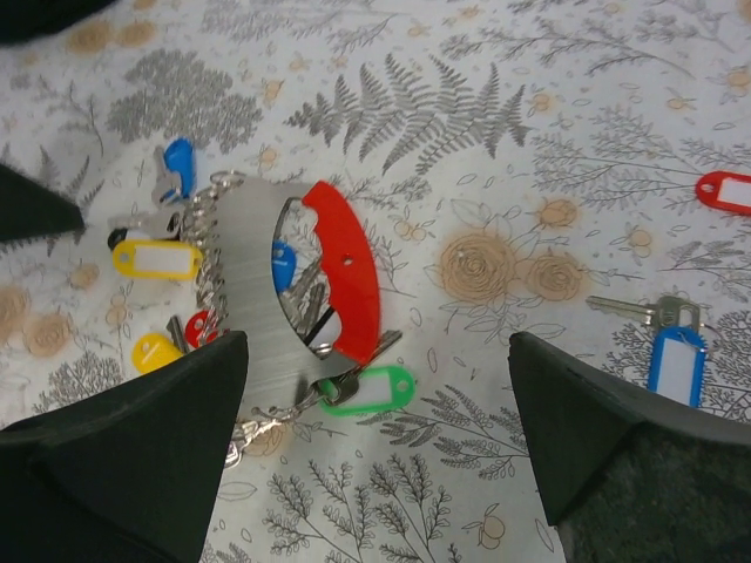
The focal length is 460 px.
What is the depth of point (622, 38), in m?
0.299
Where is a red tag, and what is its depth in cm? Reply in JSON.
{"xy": [721, 190], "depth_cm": 24.6}
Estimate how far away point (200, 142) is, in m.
0.310
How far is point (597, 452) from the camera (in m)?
0.089
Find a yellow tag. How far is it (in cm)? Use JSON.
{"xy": [136, 258], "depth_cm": 26.1}
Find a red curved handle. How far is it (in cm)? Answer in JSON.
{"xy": [347, 264], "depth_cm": 25.6}
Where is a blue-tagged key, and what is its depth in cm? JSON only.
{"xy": [678, 354], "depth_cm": 21.7}
